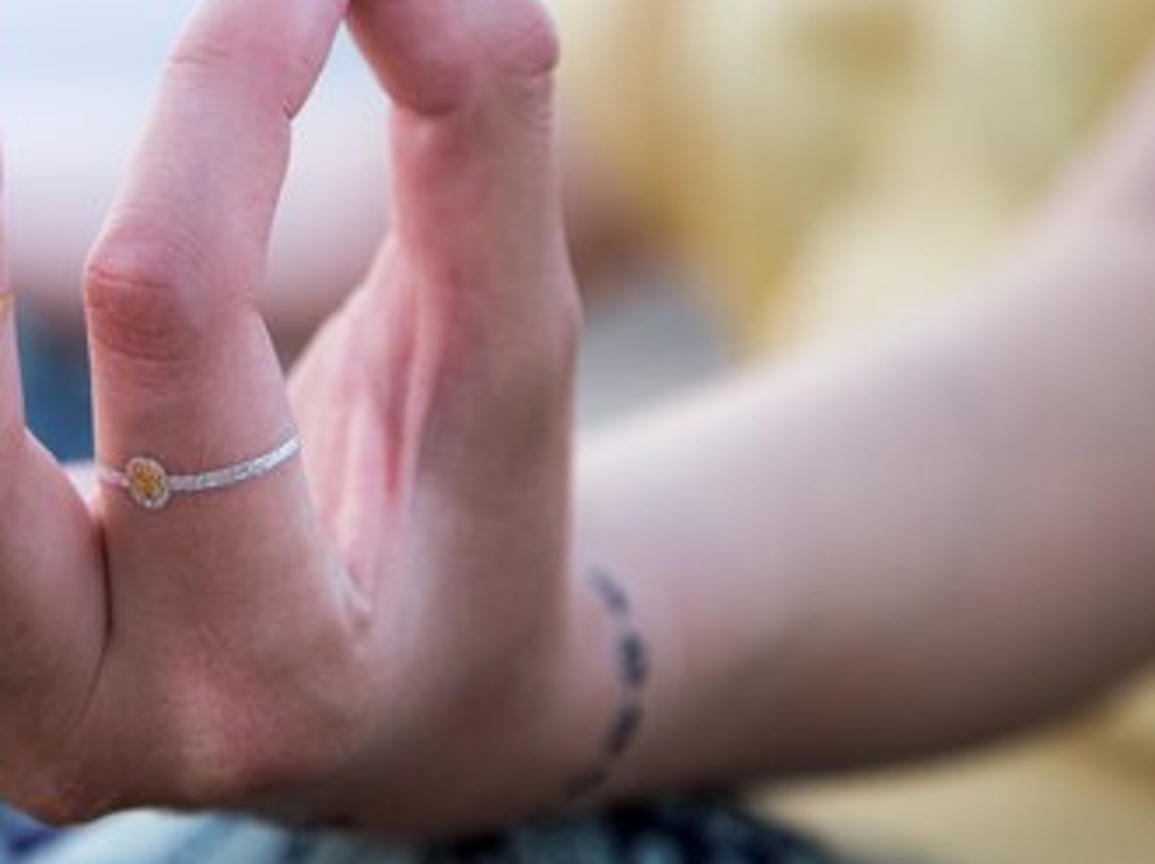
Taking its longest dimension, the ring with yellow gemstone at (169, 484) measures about two centimetres.
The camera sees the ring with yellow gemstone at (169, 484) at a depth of thirty-three centimetres.
